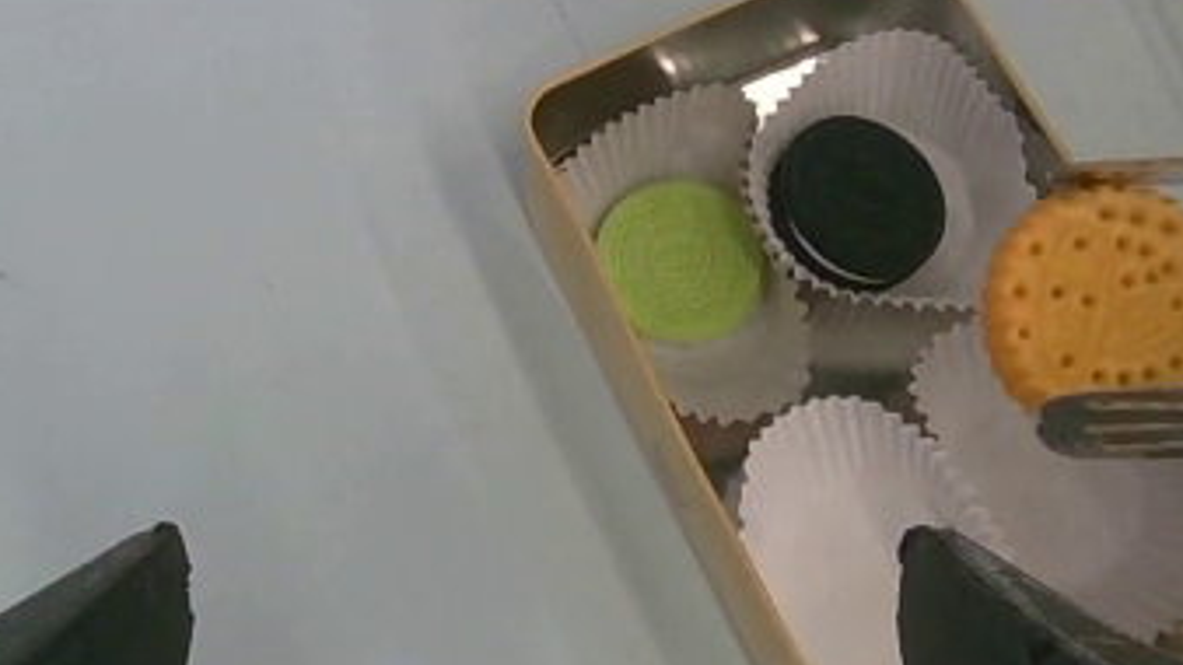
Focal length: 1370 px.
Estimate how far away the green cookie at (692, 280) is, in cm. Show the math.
True span ≈ 4.4 cm
Edge pixels: (651, 186), (718, 337)
Apparent span = √((718 - 651)² + (337 - 186)²) = 165 px
Depth = focal length × true span / apparent span = 1370 × 4.4 / 165 = 36.5 cm
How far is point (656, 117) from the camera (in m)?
0.35
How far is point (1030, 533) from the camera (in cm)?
33.6
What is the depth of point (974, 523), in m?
0.33
